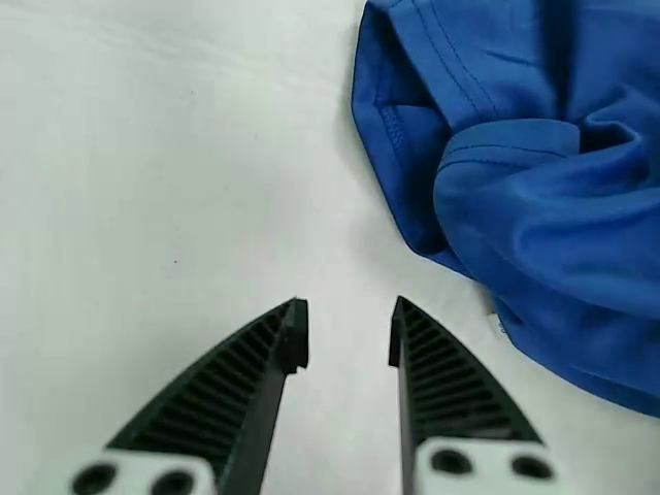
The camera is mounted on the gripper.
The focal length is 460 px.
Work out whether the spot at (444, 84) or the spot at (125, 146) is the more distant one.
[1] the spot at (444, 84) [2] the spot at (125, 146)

2

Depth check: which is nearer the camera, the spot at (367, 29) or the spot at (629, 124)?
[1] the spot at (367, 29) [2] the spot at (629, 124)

2

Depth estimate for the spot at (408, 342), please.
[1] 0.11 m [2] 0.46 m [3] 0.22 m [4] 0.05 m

1

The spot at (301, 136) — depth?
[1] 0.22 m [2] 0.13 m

1

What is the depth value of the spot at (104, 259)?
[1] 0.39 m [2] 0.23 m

2

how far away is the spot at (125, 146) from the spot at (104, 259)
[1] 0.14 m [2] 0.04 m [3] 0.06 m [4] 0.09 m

3

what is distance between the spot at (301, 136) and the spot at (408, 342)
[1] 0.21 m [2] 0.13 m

2

